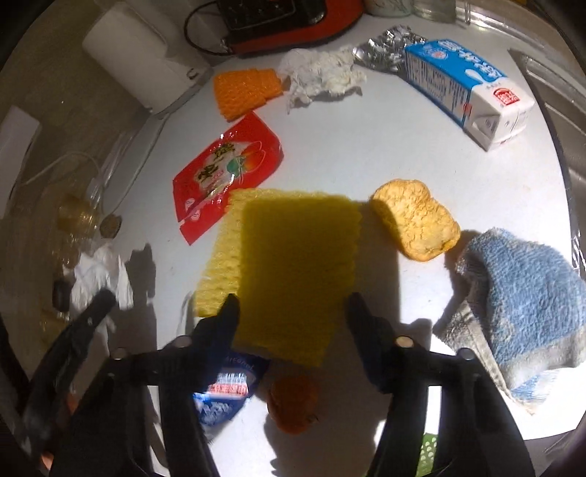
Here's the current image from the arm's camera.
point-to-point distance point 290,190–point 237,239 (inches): 2.2
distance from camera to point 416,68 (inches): 5.0
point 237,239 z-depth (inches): 5.4
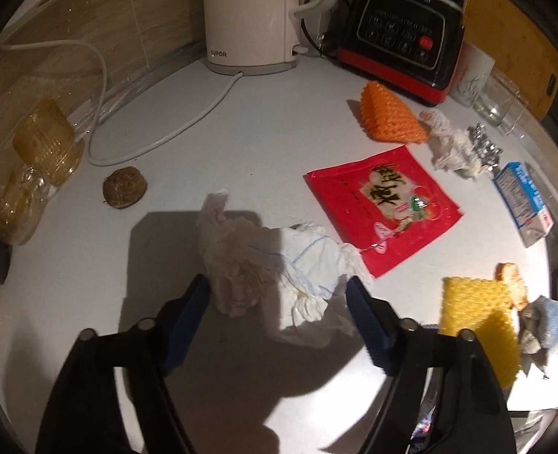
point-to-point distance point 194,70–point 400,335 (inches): 15.7
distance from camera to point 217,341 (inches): 4.5
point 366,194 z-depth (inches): 6.1
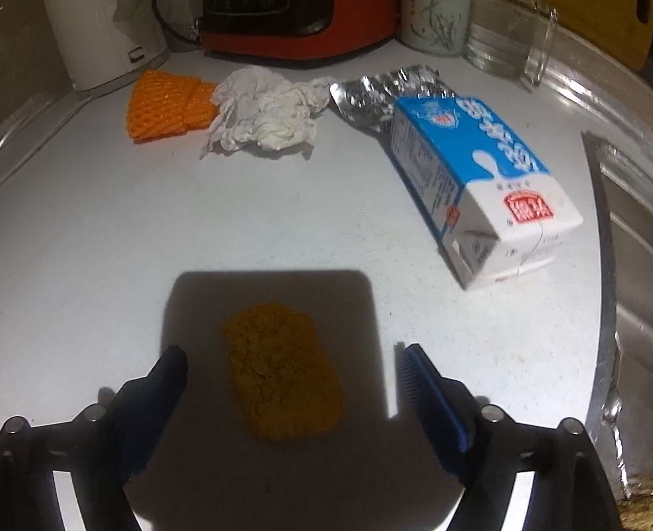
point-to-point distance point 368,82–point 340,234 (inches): 5.5
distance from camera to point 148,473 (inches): 3.7
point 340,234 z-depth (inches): 6.2
